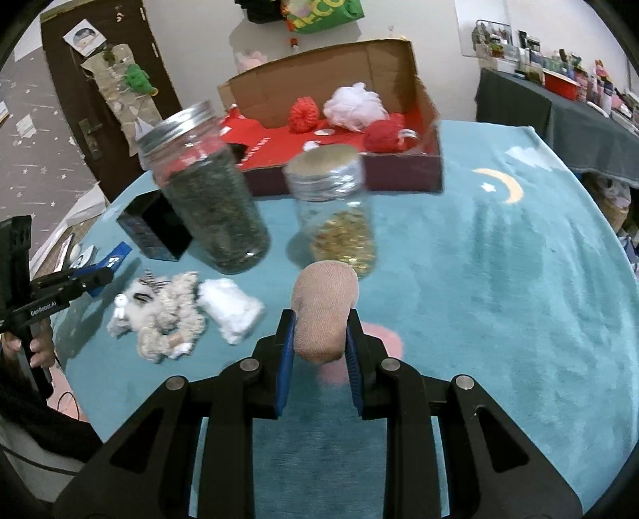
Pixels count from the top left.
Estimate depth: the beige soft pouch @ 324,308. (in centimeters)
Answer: 10.5
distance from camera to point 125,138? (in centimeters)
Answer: 98.1
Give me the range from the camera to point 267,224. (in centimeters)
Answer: 22.7
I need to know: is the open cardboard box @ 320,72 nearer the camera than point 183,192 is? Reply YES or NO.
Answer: NO
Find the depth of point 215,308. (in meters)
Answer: 0.151
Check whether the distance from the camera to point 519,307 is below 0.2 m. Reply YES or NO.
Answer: YES
